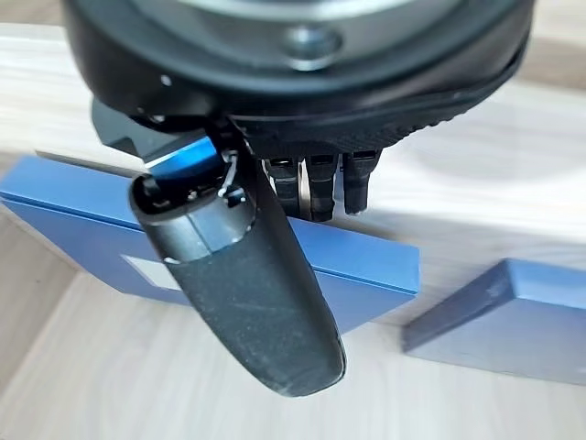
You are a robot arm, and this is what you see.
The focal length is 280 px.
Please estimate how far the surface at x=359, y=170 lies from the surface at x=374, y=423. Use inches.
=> Roughly 13.2 inches
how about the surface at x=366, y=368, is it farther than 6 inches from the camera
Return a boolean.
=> True
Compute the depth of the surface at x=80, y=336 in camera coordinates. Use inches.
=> Roughly 14.5 inches
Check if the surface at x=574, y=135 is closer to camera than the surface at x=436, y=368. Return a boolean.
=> True
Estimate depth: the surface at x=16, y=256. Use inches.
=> Roughly 13.4 inches
